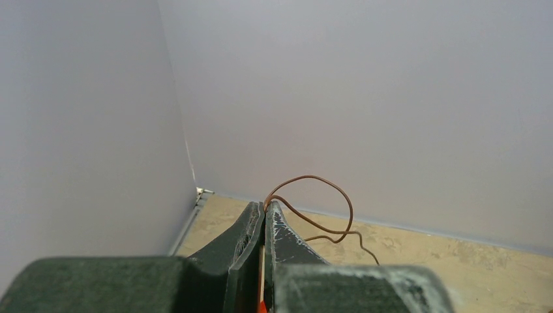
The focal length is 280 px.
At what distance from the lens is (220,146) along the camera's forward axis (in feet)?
2.64

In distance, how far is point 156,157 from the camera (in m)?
0.69

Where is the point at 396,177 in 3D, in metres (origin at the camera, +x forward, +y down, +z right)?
(0.744, 0.049, 0.309)

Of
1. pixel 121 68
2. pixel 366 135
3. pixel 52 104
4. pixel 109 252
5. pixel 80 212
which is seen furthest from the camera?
pixel 366 135

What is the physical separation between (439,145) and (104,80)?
2.344ft

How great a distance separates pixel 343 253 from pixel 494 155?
443 millimetres

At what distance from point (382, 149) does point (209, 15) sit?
0.50 m

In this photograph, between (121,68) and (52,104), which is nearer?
(52,104)

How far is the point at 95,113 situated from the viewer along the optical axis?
0.48 metres

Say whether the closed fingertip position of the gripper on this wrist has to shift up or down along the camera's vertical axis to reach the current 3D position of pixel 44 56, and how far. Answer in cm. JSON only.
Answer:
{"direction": "up", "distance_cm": 16.6}

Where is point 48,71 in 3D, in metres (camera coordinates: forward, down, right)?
(0.388, -0.123, -0.325)

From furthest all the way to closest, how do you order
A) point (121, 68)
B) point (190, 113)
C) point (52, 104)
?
point (190, 113), point (121, 68), point (52, 104)

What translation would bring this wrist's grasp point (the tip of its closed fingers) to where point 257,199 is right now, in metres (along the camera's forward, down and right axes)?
(0.768, 0.108, -0.069)

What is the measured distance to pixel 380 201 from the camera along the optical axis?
2.656 ft

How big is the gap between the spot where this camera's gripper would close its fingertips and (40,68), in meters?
0.42

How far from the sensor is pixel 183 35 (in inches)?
24.31

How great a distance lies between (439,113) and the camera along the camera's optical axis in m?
0.61

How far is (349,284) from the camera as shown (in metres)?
0.03

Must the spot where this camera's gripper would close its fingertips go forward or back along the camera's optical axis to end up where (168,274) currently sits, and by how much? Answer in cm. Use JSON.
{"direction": "back", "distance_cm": 11.6}

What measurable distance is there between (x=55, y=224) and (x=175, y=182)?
1.216 ft

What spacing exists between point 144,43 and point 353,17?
42.2cm

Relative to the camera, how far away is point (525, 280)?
0.74 metres

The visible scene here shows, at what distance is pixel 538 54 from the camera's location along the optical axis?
0.50 meters

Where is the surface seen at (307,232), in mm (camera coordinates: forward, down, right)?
(830, 217, 79)

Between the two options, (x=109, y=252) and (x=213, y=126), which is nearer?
(x=109, y=252)

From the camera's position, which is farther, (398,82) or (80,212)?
(398,82)

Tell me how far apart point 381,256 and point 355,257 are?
0.238 feet
